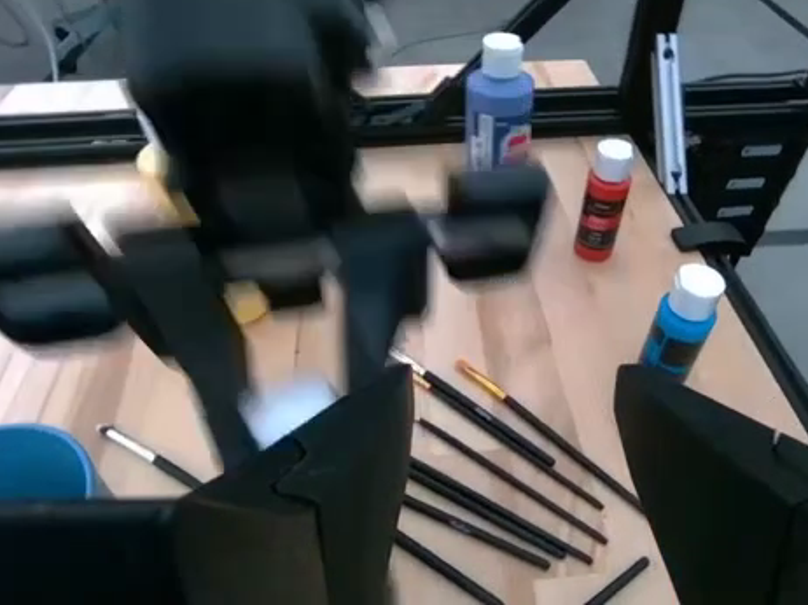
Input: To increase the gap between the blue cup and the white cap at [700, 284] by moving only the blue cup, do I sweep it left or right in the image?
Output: left
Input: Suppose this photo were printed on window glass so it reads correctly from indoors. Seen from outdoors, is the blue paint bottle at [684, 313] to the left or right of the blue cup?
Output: left
